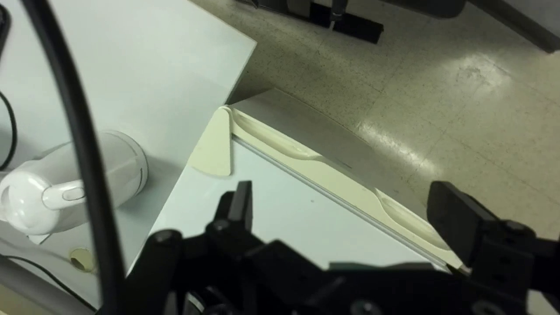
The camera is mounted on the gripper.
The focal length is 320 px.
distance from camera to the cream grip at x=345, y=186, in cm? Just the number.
55.8
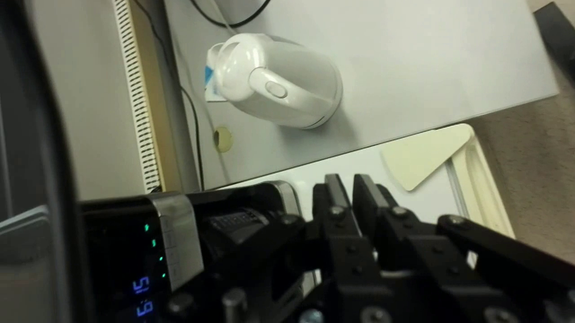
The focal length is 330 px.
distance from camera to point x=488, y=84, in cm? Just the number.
48.6
